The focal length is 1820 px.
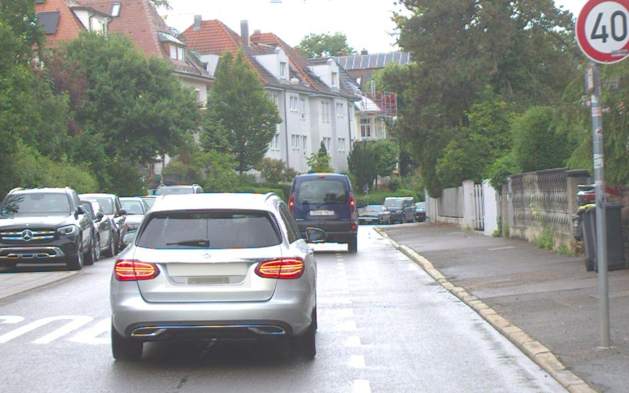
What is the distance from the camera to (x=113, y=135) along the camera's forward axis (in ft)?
236

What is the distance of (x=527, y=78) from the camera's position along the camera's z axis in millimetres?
63817

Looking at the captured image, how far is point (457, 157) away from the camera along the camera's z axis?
59.9 metres

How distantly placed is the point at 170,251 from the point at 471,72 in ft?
152

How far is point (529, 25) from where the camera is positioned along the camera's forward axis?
6393 centimetres

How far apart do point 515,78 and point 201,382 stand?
5090 centimetres

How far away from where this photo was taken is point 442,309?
20.9 m

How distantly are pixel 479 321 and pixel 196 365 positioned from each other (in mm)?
5557

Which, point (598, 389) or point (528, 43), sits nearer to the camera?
point (598, 389)

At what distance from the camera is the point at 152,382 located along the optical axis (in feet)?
45.9

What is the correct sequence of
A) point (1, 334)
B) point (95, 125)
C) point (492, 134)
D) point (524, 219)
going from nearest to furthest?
1. point (1, 334)
2. point (524, 219)
3. point (492, 134)
4. point (95, 125)

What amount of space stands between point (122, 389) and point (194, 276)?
58.5 inches

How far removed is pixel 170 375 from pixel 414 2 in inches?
2048

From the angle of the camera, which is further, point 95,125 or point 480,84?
point 95,125

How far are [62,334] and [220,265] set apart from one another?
4.16 m

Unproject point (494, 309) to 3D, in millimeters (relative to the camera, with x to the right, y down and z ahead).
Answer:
(2016, 1258, 20434)

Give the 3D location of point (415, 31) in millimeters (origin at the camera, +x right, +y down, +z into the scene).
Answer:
(3678, -5961, 66243)

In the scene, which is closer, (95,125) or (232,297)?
(232,297)

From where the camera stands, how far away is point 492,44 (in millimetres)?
68616

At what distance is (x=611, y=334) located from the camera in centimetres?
1575

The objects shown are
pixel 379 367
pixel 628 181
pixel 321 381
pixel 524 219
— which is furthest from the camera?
pixel 524 219

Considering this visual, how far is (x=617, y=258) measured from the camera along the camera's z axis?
24784mm

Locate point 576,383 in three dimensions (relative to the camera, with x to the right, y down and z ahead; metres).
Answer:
(1.90, 1.35, 13.22)
